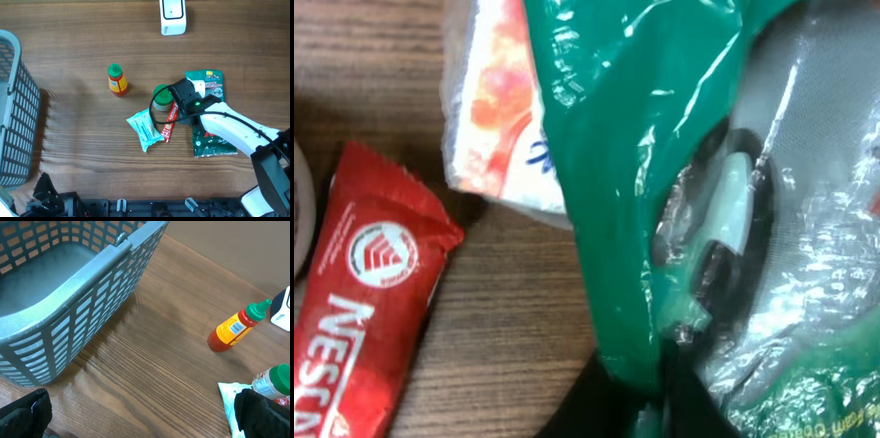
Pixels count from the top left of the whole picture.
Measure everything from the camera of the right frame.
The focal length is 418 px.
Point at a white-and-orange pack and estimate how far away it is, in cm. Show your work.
Pixel: (494, 105)
Edge pixels: (446, 117), (537, 98)
Apparent size = √((537 − 446)² + (117 − 98)²) = 93 px
True size ≈ 1.9 cm
Depth = focal length × true size ÷ apparent size = 418 × 1.9 ÷ 93 = 8.5 cm
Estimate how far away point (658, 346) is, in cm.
8.2
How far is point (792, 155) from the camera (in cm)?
11.7
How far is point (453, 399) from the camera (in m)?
0.113
